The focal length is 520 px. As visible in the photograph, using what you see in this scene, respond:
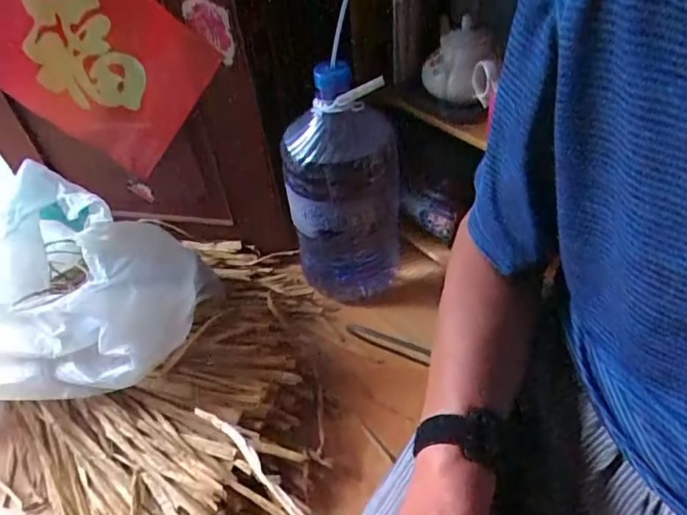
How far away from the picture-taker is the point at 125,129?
1116 millimetres

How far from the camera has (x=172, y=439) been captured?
2.700 feet

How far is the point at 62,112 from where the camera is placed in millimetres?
1056

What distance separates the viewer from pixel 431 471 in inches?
13.19

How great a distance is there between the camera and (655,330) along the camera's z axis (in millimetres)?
306

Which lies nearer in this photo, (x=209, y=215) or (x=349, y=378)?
(x=349, y=378)

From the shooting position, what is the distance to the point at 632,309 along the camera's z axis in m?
0.307

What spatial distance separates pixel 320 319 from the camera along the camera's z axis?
1.091 metres

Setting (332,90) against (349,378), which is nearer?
(332,90)

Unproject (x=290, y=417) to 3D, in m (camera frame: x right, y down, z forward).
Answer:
(-0.090, 0.272, 0.880)

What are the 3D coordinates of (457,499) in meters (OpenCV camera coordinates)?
(0.069, 0.145, 0.310)

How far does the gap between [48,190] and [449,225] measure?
76.7cm

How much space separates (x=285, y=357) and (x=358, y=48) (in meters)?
0.568

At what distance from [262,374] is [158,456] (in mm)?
206

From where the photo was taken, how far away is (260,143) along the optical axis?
104.4 cm

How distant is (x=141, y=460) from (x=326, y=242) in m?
0.499

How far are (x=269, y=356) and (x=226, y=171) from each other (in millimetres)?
385

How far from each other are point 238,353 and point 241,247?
1.215 feet

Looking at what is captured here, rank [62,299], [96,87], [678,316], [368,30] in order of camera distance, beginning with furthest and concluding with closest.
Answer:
[96,87] > [368,30] > [62,299] > [678,316]

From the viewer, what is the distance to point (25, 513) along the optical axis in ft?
2.844

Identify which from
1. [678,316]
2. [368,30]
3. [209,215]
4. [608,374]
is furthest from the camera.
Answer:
[209,215]

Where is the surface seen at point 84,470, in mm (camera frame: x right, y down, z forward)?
(-413, 339, 822)
